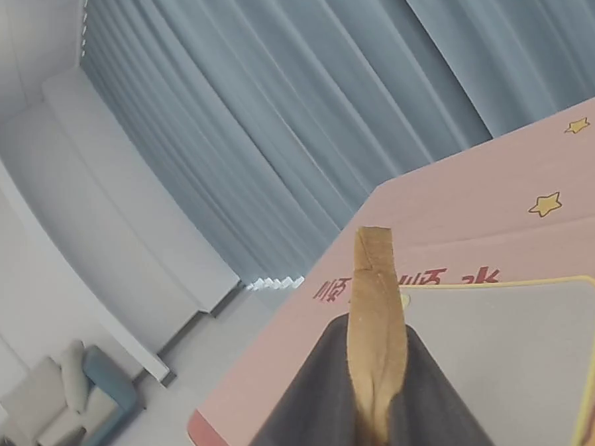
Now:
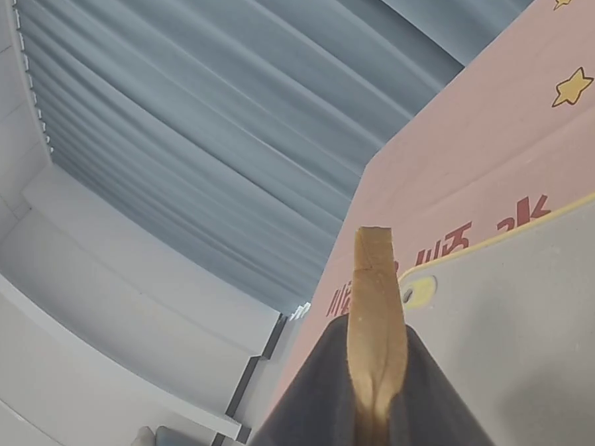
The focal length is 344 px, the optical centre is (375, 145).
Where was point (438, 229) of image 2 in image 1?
[420, 264]
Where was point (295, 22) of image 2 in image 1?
[354, 35]
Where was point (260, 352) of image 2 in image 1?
[209, 309]
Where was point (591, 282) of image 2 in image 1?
[501, 330]
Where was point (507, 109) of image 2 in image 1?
[500, 197]
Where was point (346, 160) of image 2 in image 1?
[357, 170]
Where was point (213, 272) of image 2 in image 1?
[192, 220]
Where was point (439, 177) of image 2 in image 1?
[434, 226]
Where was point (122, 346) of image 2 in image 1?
[84, 258]
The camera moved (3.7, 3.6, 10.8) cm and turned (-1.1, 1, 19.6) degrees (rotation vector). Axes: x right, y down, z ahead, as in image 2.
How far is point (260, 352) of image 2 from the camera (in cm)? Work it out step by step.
Match in image 1: (209, 309)
Lens distortion: too large to triangulate
Depth ≈ 288.1 cm
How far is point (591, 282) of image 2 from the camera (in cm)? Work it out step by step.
Match in image 1: (501, 330)
Lens distortion: too large to triangulate
Depth ≈ 13.3 cm
